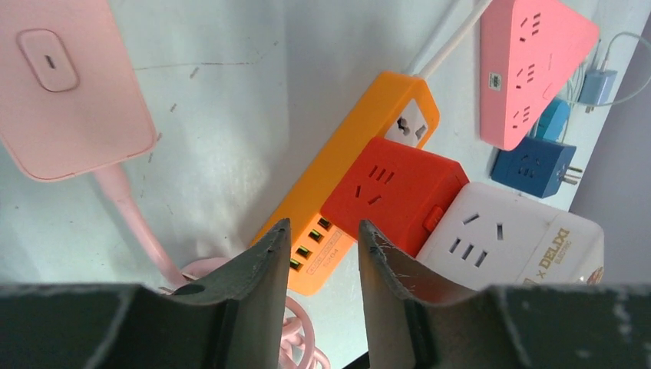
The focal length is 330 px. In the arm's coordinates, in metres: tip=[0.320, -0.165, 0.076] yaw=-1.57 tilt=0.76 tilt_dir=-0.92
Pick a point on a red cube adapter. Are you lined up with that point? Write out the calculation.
Red cube adapter: at (391, 193)
Going straight down, the gripper lands at: (256, 177)
Error right in the picture ≈ 0.044 m
Error up in the picture ≈ 0.004 m
Picture right, in the arm's axes = (cos(yaw), sin(yaw)) = (cos(-1.57), sin(-1.57)) = (0.001, -1.000)
Picture up, in the arm's axes = (-sin(yaw), cos(yaw)) = (1.000, 0.001)
Move = error right × picture right + error up × picture up = 0.044 × (0.001, -1.000) + 0.004 × (1.000, 0.001) = (0.004, -0.044) m
Target = tip + move = (0.320, -0.165) + (0.004, -0.044) = (0.324, -0.209) m
Length of the move = √(0.004² + (-0.044)²) = 0.044 m
Lined up (within 0.02 m)? 0.044 ≥ 0.02, so no
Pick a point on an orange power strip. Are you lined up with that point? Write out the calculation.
Orange power strip: at (345, 154)
Going straight down, the gripper lands at: (256, 177)
Error right in the picture ≈ 0.054 m
Error up in the picture ≈ 0.009 m
Picture right, in the arm's axes = (cos(yaw), sin(yaw)) = (cos(-1.57), sin(-1.57)) = (0.001, -1.000)
Picture up, in the arm's axes = (-sin(yaw), cos(yaw)) = (1.000, 0.001)
Move = error right × picture right + error up × picture up = 0.054 × (0.001, -1.000) + 0.009 × (1.000, 0.001) = (0.009, -0.054) m
Target = tip + move = (0.320, -0.165) + (0.009, -0.054) = (0.329, -0.219) m
Length of the move = √(0.009² + (-0.054)²) = 0.055 m
Lined up (within 0.02 m)? 0.055 ≥ 0.02, so no
